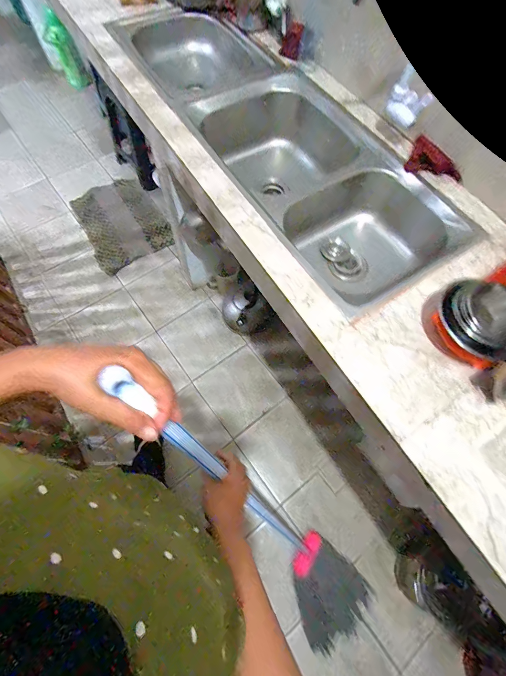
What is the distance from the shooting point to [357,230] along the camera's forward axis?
922 mm

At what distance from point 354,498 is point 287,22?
1567 mm

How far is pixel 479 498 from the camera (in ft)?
1.693

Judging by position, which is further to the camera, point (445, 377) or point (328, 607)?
point (328, 607)

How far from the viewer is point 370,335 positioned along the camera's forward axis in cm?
62.3

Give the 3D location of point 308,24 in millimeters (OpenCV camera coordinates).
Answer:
(161, -906, 919)

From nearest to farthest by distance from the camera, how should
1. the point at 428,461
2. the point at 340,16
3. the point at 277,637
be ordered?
1. the point at 277,637
2. the point at 428,461
3. the point at 340,16

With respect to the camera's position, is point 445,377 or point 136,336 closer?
point 445,377

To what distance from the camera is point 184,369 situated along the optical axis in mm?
1411

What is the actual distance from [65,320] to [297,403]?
111.1 centimetres

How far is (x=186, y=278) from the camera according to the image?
1.522 metres

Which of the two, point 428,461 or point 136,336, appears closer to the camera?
point 428,461

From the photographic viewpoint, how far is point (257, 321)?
1388mm

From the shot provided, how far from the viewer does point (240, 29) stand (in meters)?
1.116

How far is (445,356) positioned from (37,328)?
5.345 ft

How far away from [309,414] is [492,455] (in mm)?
763

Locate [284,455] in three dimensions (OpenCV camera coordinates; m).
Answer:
(0.124, 0.466, 1.259)

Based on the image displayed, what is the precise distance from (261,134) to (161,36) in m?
0.579

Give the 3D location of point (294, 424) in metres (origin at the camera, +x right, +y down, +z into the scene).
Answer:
(0.169, 0.348, 1.284)

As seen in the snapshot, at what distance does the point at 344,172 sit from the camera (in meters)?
0.836

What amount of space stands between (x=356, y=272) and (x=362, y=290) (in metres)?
0.057

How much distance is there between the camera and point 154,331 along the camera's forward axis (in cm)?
147.0

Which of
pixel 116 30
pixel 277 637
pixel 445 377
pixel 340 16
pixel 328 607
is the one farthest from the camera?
pixel 116 30
